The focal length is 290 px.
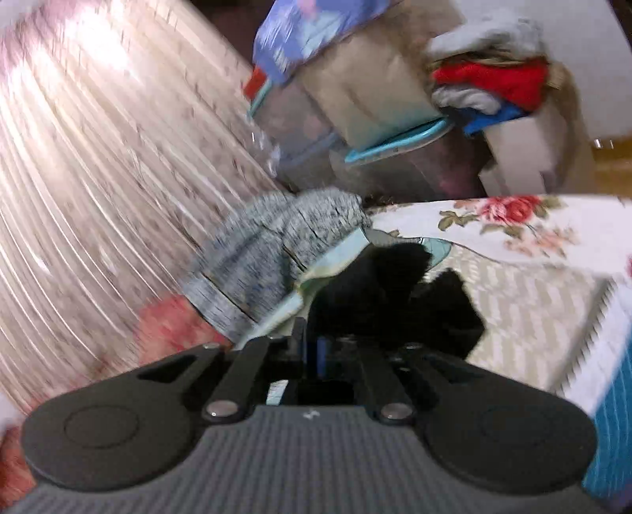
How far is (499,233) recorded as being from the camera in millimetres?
392

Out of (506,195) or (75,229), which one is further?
(75,229)

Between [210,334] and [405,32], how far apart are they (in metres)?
0.786

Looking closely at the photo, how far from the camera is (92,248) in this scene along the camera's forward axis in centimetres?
107.4

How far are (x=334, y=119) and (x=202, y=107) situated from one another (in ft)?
2.725

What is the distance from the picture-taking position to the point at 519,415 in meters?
0.045

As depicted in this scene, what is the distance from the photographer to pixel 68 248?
1.020 metres

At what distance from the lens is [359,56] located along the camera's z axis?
0.484m

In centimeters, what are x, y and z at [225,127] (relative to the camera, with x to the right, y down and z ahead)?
(-39.0, -60.0, 126.5)

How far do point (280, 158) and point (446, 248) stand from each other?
104.5cm

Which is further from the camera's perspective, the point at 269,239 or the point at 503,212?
the point at 269,239

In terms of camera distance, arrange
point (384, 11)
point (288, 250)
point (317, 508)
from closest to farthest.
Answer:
point (317, 508) → point (384, 11) → point (288, 250)

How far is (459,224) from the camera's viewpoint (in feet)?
1.580

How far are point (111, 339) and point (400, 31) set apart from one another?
1.527m

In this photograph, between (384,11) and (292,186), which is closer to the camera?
(384,11)

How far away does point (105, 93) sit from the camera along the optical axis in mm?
1007

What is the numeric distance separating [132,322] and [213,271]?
2.364ft

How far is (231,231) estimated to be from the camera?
90.8 centimetres

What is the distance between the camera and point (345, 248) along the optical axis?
2.276 ft

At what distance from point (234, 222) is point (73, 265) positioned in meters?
0.841

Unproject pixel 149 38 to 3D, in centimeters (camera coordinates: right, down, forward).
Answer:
(-82.1, -112.0, 104.6)

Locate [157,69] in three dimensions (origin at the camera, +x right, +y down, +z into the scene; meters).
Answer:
(-0.738, -0.908, 1.098)

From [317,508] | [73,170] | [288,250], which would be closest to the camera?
[317,508]
